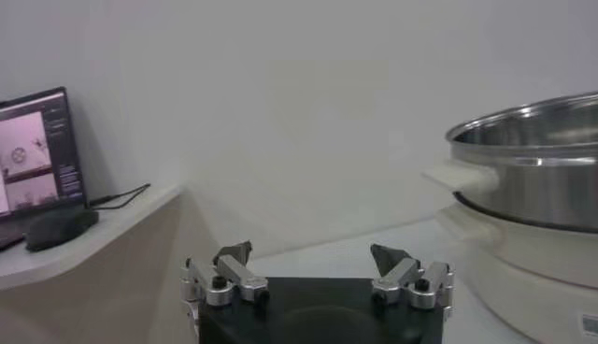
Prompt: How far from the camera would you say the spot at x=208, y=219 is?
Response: Roughly 686 millimeters.

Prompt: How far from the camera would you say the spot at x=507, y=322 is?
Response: Roughly 363 millimeters.

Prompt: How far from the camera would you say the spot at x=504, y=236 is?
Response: Roughly 311 millimeters.

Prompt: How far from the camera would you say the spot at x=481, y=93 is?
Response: Roughly 605 millimeters.

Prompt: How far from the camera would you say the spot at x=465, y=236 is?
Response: Roughly 334 millimeters.

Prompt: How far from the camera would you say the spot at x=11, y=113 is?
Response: Roughly 637 millimeters.

